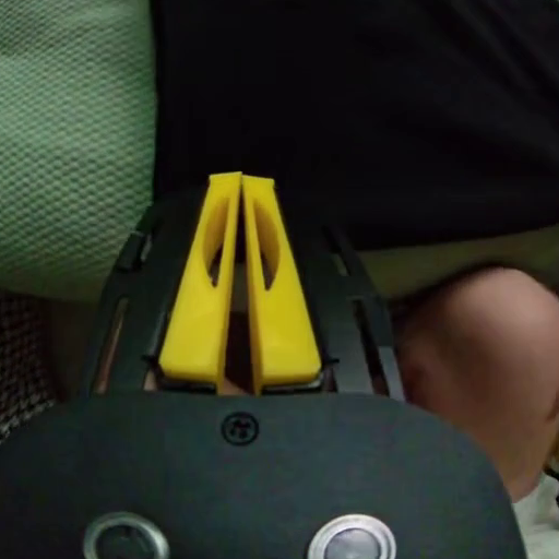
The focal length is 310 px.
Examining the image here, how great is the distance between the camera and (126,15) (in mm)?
182

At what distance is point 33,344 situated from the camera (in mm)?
644

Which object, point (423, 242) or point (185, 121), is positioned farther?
point (423, 242)

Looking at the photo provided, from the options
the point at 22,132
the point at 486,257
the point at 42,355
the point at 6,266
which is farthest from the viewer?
the point at 42,355

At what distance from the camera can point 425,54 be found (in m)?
0.227

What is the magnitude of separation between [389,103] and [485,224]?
15.4cm

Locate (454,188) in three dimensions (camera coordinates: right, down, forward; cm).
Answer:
(16.6, -7.5, 25.3)

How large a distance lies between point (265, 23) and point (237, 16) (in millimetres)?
25

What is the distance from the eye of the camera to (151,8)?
185mm

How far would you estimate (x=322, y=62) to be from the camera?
0.207 meters

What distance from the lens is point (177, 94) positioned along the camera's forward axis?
186 mm

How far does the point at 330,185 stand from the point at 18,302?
74.5 centimetres

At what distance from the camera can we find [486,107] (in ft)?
0.817

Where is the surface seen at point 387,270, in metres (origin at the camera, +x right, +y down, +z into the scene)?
(0.103, -0.006, 0.289)

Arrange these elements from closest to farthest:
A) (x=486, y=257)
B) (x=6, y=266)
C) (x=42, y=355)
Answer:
(x=6, y=266), (x=486, y=257), (x=42, y=355)

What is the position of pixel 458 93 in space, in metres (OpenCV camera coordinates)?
(0.187, -0.171, 0.240)

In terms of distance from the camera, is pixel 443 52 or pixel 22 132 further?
pixel 443 52

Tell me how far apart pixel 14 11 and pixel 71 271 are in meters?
0.292

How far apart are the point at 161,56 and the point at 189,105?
56 mm

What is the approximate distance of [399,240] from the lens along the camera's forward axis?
258 mm

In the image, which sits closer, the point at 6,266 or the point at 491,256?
the point at 6,266

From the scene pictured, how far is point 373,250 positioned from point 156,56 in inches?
10.09

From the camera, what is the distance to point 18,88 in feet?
0.589
